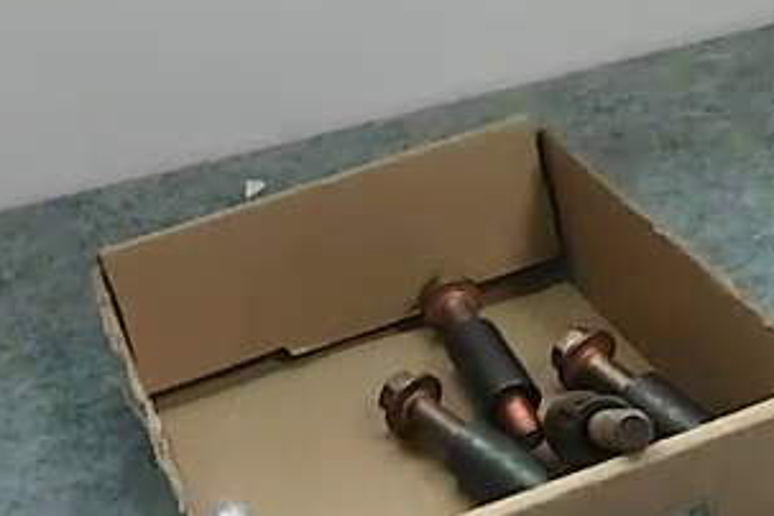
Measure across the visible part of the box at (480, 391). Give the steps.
Real span ≈ 16.8 cm
Edges: (177, 489), (751, 304)
Apparent span = √((751 − 177)² + (489 − 304)²) = 603 px
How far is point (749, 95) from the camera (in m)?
0.47
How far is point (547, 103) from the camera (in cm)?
49.0
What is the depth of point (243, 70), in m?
0.48
